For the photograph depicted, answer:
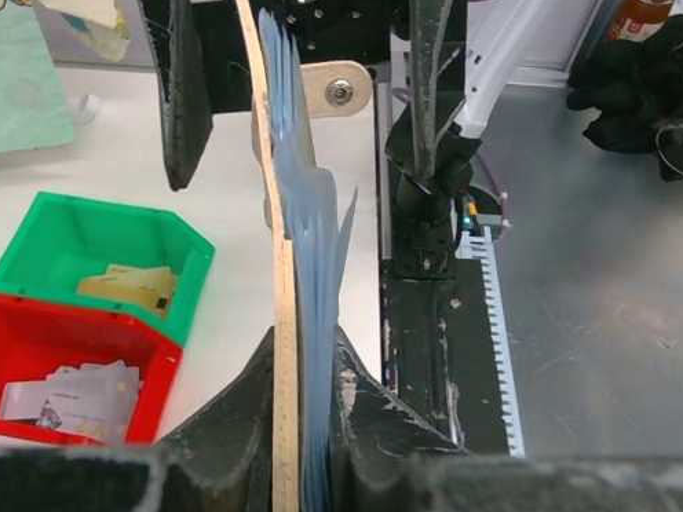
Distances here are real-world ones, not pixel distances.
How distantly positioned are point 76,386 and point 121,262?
0.487 feet

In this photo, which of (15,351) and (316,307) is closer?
(316,307)

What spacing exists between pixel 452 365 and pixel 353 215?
0.213 metres

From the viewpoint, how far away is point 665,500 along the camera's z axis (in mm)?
34

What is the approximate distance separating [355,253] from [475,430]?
0.750 feet

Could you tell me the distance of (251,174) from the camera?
28.91 inches

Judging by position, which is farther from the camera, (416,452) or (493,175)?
(493,175)

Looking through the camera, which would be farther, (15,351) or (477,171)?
(477,171)

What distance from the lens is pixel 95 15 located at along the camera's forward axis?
1.896ft

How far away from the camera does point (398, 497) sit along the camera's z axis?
0.112 ft

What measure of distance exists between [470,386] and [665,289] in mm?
272

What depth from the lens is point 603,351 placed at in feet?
2.066

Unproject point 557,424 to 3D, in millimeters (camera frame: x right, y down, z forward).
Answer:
(206, 162, 577)

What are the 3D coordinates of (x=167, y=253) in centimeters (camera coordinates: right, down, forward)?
(-18.3, -0.2, 61.6)

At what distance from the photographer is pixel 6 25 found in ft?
1.766

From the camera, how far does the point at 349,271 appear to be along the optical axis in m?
0.663

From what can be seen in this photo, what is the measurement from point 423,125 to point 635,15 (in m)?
0.795

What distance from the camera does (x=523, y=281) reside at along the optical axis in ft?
2.208

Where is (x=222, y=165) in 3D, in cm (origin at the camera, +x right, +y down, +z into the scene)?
(-14.9, -11.2, 73.6)

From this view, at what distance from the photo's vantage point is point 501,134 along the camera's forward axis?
0.813 metres

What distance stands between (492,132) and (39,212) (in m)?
0.569

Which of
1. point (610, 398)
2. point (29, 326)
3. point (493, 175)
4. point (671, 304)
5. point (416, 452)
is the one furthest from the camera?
point (493, 175)

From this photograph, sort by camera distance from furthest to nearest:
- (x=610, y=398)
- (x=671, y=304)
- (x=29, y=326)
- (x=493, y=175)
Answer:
(x=493, y=175) → (x=671, y=304) → (x=610, y=398) → (x=29, y=326)
